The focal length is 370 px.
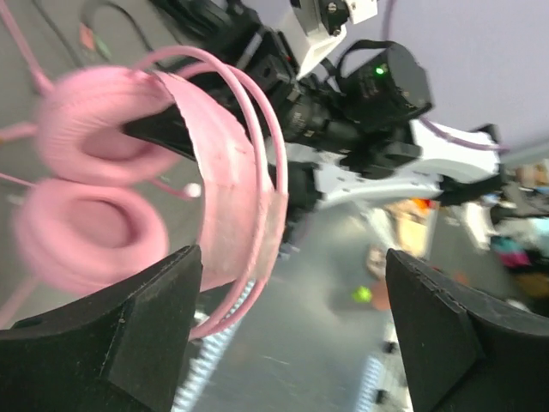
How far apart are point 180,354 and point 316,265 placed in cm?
62.9

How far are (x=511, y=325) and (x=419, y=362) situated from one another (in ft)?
0.15

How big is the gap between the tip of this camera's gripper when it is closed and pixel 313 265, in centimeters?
59.8

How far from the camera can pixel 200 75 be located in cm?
28.7

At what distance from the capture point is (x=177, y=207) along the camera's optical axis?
0.56m

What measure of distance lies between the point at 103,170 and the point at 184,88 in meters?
0.11

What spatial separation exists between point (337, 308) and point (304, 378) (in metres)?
0.16

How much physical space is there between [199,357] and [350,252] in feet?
1.42

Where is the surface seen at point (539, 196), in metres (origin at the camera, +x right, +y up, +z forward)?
(0.620, 0.023, 0.823)

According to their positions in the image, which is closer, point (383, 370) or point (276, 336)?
point (276, 336)

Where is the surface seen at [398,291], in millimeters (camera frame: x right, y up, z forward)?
(44, -30, 128)

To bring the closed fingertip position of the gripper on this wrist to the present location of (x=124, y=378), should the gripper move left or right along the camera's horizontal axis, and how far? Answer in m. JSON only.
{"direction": "left", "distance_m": 0.042}

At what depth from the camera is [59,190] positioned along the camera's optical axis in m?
0.27

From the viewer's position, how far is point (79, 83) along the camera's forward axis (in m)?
0.23

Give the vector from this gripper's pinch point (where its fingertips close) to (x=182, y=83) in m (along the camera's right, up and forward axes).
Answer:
(-0.059, 0.088, 0.065)

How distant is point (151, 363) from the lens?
0.10 metres

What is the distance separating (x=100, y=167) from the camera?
0.919 ft

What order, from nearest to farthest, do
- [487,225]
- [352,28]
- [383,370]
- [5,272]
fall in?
1. [5,272]
2. [352,28]
3. [383,370]
4. [487,225]

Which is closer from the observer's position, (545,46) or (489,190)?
(489,190)

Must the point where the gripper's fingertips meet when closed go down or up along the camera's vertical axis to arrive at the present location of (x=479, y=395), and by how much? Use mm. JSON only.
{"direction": "down", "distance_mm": 19}

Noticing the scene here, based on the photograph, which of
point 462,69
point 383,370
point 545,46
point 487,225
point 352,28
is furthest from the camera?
point 487,225

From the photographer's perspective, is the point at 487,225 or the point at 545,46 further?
the point at 487,225

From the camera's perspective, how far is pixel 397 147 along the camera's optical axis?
14.22 inches

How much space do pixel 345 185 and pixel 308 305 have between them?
0.27m

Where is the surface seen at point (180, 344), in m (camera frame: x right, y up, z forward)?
(-0.031, -0.046, 0.126)

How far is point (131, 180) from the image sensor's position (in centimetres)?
30.1

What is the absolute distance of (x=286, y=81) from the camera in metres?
0.26
